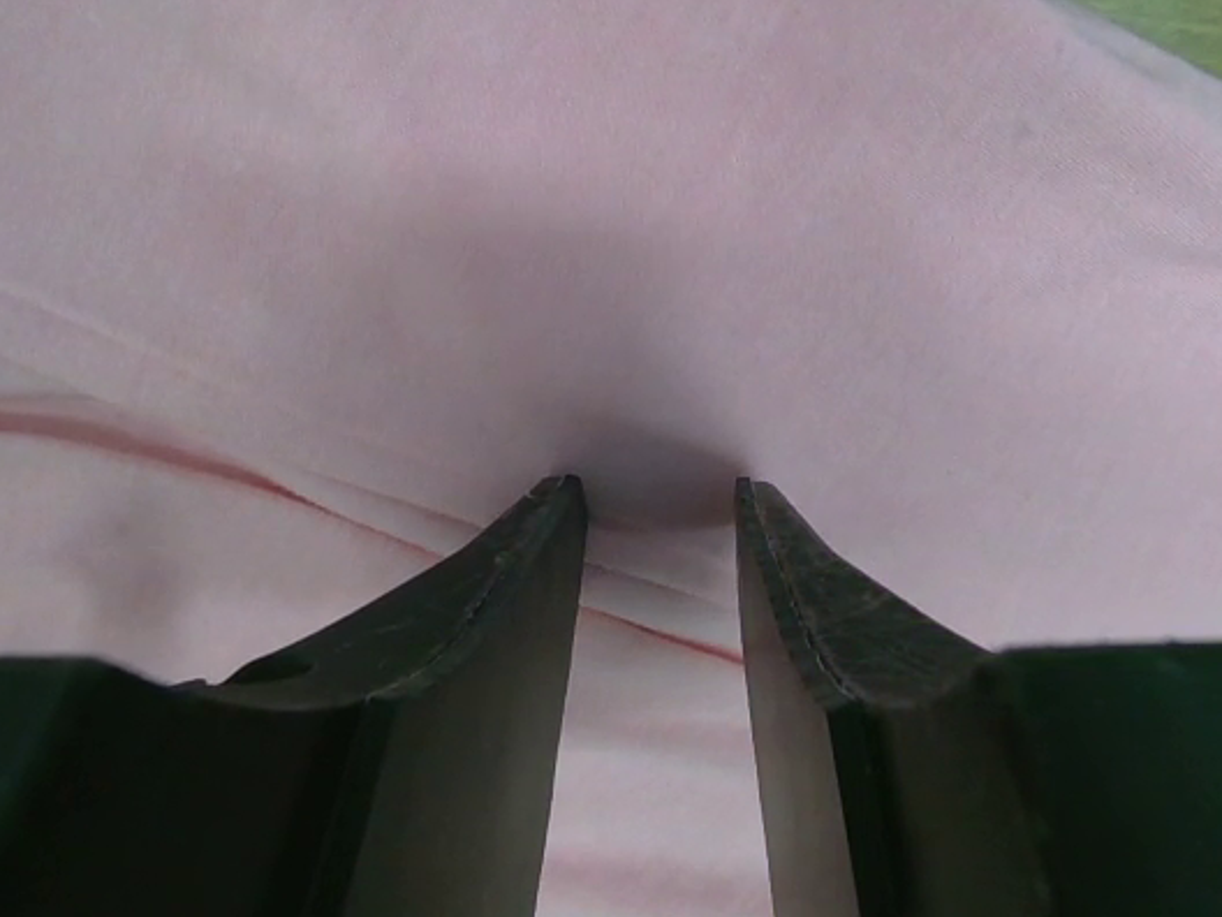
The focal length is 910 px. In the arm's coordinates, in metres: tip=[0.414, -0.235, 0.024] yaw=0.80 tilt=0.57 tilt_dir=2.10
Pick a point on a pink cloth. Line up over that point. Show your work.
Pink cloth: pixel (410, 174)
Where the gripper would land: (654, 488)
Offset right in the picture ~ -0.033 m
Offset up in the picture ~ 0.053 m
Picture right, in the arm's axes = (cos(yaw), sin(yaw)) = (cos(0.80), sin(0.80)) = (0.697, 0.717)
Picture up, in the arm's axes = (-sin(yaw), cos(yaw)) = (-0.717, 0.697)
Move = offset right * picture right + offset up * picture up = -0.033 * (0.697, 0.717) + 0.053 * (-0.717, 0.697) = (-0.061, 0.013) m
Goal = tip + move = (0.414, -0.235) + (-0.061, 0.013) = (0.353, -0.222) m
Distance to move = sqrt((-0.061)**2 + 0.013**2) = 0.062 m
Already lined up (within 0.02 m)? 0.062 >= 0.02, so no
